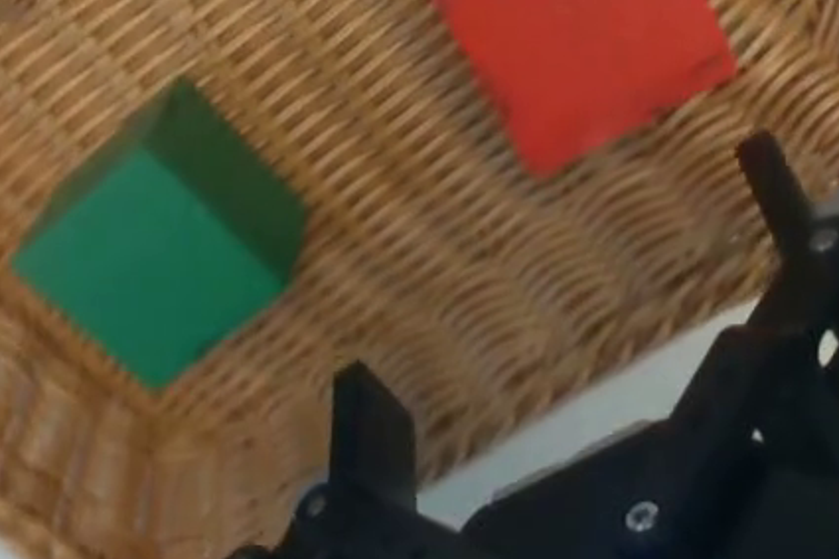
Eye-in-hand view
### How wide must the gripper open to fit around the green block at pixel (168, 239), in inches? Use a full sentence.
Width-wise, the green block at pixel (168, 239) comes in at 2.6 in.

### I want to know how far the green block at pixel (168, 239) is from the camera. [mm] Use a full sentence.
The distance between the lens and the green block at pixel (168, 239) is 288 mm.

